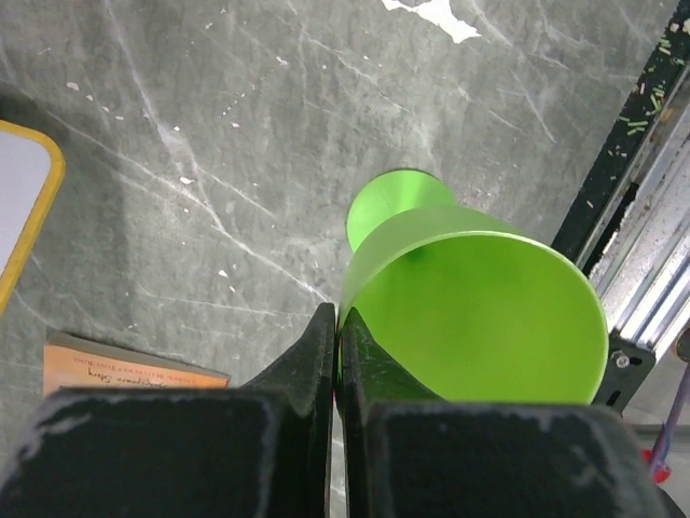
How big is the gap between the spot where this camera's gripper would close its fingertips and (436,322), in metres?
0.058

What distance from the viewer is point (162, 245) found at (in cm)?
28.6

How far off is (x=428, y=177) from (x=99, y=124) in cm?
20.7

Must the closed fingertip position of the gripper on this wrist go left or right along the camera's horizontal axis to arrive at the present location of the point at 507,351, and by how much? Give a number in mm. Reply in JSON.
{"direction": "right", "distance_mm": 63}

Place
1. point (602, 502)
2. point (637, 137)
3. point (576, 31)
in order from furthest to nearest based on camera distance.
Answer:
point (637, 137), point (576, 31), point (602, 502)

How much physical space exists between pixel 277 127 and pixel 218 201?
0.062 meters

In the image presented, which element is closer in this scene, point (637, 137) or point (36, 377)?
point (637, 137)

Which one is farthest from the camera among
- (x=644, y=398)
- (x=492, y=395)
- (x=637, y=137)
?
(x=644, y=398)

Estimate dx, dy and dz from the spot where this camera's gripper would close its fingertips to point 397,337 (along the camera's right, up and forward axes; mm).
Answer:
(23, -15, 39)

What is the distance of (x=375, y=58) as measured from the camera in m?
0.247

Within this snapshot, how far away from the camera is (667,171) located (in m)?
0.272

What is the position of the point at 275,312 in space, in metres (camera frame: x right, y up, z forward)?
(-0.050, -0.037, 0.306)

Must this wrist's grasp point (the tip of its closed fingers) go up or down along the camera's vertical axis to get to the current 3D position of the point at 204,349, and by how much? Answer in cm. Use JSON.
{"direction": "down", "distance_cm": 4.7}

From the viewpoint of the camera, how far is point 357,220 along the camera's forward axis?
0.910 feet

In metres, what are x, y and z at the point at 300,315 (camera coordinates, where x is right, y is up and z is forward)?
(-0.032, -0.039, 0.307)

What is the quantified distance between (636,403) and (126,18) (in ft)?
1.549

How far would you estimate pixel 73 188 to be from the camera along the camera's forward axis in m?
0.272

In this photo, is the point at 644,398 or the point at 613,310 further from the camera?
the point at 644,398

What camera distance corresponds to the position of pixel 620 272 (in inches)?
11.69

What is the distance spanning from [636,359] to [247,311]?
0.965 feet

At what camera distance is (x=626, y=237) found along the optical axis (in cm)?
28.8

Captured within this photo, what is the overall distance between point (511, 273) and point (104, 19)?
0.258 m

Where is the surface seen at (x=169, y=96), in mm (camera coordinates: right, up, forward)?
(-105, 100, 253)

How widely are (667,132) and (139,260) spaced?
35.9 centimetres

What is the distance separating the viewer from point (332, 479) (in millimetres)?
366

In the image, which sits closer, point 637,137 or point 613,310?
point 637,137

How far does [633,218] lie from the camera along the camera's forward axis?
0.284 meters
